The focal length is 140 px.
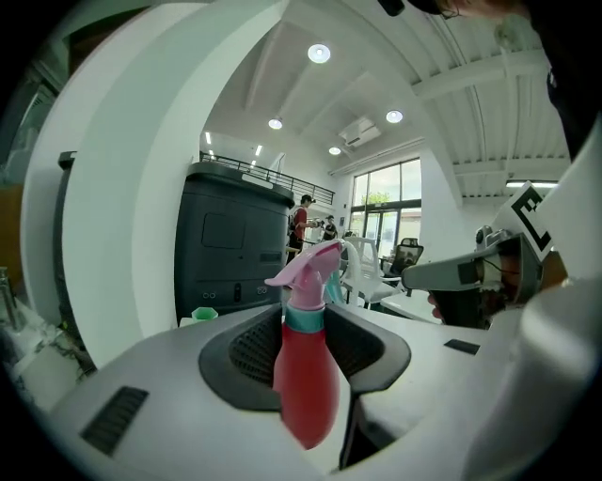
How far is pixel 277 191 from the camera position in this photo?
57.6cm

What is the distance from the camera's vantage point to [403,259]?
85.80 inches

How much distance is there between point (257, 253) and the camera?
60.8 cm

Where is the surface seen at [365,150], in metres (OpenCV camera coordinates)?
(2.790, -3.881, 5.336)

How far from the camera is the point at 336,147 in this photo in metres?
5.624

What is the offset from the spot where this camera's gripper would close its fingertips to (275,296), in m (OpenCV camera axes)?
(-0.144, 0.243, 0.587)

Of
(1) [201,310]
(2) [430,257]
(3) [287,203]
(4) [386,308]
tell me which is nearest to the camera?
(1) [201,310]

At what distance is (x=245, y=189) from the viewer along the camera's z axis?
1.714 feet

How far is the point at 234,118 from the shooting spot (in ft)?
13.900

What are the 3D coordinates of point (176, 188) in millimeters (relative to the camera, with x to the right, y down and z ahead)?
(-354, -144, 313)

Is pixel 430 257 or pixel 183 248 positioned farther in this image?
pixel 430 257

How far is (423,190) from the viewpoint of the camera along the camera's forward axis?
12.484 feet

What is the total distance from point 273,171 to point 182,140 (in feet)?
20.826

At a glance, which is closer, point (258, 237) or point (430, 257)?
point (258, 237)

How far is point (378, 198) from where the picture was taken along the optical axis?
219.55 inches

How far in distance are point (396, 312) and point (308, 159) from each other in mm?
7058

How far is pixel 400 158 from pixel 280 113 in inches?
196.51

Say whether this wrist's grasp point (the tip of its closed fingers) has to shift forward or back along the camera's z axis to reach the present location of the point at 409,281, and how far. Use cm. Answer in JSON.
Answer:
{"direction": "forward", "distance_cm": 2.3}

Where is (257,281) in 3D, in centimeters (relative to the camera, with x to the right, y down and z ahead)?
(-20.3, 19.4, 62.1)

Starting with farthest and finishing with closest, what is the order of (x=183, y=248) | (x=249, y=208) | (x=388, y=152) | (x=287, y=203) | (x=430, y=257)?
(x=388, y=152) > (x=430, y=257) > (x=287, y=203) > (x=249, y=208) > (x=183, y=248)

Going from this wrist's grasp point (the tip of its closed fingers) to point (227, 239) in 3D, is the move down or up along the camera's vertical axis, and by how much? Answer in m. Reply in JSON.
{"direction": "up", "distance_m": 0.054}

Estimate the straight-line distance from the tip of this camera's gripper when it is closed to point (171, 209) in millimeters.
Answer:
441

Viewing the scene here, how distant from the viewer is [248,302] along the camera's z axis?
59.6 cm

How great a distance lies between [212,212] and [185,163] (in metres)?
0.193

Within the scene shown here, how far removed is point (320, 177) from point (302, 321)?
24.721ft

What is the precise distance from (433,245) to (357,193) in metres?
4.099

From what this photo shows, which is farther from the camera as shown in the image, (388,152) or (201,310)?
(388,152)
